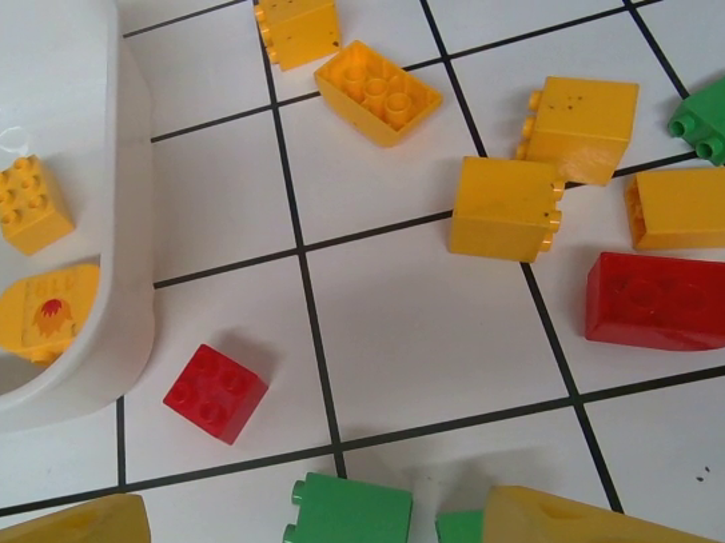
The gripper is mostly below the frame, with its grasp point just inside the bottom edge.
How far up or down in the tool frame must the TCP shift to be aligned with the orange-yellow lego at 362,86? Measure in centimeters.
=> Up by 6.2 centimeters.
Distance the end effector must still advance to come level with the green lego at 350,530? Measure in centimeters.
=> 6.5 centimeters.
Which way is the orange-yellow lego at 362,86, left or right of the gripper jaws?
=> Right.
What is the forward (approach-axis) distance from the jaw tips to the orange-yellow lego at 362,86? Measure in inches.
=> 9.2 inches.
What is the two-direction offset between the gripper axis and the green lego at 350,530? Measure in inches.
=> Right by 0.6 inches, down by 2.9 inches.
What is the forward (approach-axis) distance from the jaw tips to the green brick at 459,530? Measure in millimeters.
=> 67 millimeters.
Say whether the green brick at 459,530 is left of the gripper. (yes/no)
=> No.
